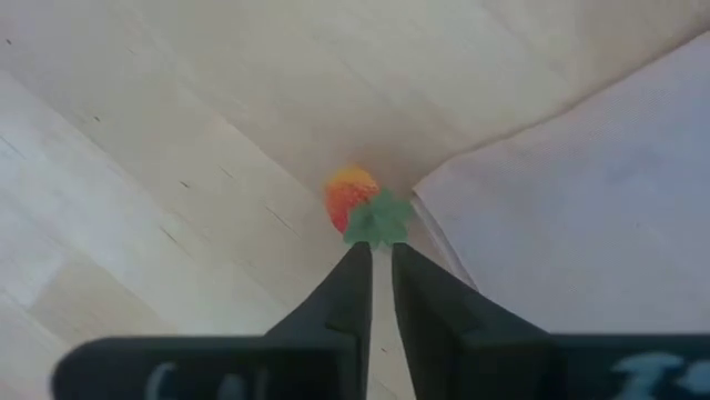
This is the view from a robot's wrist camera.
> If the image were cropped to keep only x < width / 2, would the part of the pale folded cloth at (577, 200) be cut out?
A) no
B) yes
B
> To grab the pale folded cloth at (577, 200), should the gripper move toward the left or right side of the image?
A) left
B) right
B
